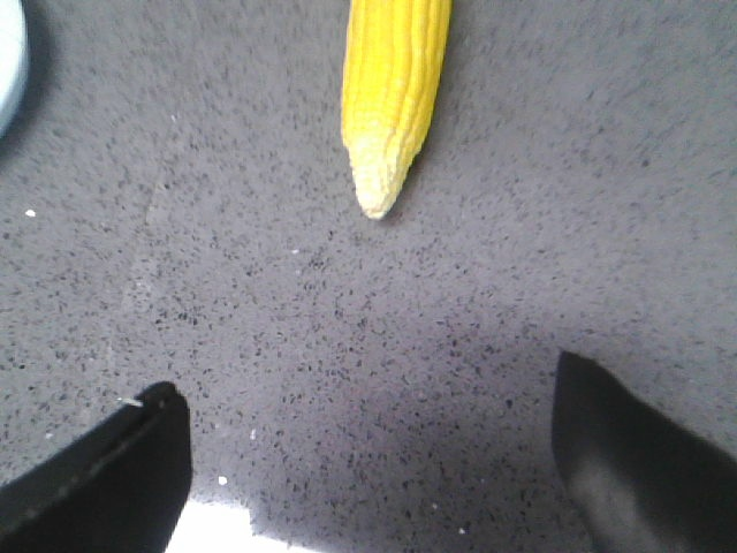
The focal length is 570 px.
What side-to-side motion aligns the claw with the corn seen at <395, 45>? Reply in plain English.
=> Roughly 0.9 cm to the right for the corn seen at <395, 45>.
Would the gripper still be short of the corn seen at <395, 45> after advancing 8 cm in the direction it points?
=> Yes
How should the TCP move vertically in its camera image, up or down, to point straight at the corn seen at <395, 45>? Answer in a sentence.
=> The gripper should go up.
